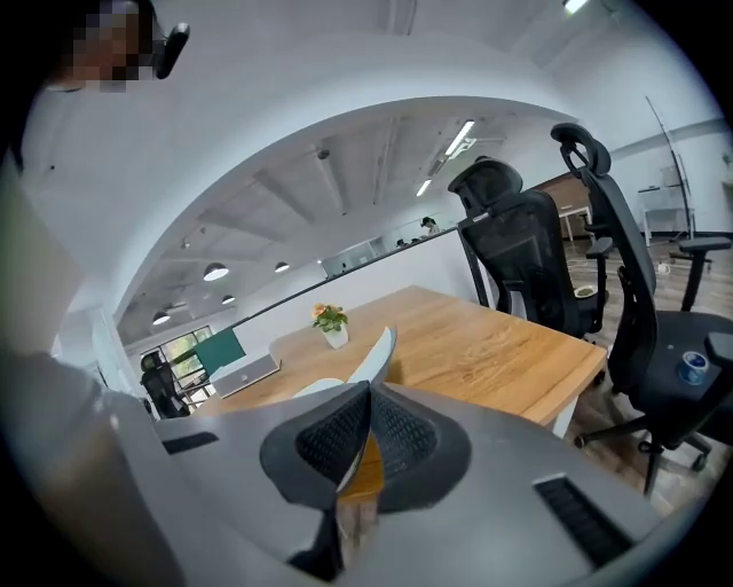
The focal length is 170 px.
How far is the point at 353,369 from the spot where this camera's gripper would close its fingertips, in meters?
0.29

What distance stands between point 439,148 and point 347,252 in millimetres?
4173

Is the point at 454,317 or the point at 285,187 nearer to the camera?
the point at 454,317

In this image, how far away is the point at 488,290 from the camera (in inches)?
50.04

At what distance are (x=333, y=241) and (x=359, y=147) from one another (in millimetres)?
3113

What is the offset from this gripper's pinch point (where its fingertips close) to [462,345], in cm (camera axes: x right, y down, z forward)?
(18.1, 3.9, 19.2)

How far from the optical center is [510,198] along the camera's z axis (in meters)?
0.44

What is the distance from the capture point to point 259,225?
413.0 cm

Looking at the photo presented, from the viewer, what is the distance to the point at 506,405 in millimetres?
148

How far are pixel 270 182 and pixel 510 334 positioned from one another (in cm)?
430.4

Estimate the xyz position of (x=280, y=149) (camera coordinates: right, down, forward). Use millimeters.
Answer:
(-743, -1219, 1069)

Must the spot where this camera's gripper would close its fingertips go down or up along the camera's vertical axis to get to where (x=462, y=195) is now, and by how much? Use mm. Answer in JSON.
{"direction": "up", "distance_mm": 478}

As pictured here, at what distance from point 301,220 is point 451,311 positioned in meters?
5.91

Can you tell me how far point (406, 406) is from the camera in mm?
70

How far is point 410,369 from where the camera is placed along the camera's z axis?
298 mm

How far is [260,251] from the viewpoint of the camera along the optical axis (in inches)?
212.52

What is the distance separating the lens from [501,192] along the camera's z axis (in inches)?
18.15

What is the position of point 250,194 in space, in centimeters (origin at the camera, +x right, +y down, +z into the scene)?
(-251.7, -216.2, 287.8)

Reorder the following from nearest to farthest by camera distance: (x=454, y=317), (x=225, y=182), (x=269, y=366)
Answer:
(x=454, y=317) < (x=269, y=366) < (x=225, y=182)

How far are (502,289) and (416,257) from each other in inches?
21.30

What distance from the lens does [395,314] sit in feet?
2.11

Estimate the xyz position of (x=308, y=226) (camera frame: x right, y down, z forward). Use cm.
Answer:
(-210.8, -243.1, 549.6)

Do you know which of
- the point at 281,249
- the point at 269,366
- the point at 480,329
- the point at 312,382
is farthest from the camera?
the point at 281,249

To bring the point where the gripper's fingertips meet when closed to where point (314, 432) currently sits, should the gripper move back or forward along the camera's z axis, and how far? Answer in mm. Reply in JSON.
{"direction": "back", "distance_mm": 49}

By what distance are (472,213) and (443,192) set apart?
5.75m

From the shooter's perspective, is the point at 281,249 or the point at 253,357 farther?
the point at 281,249

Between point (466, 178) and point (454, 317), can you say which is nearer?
point (454, 317)
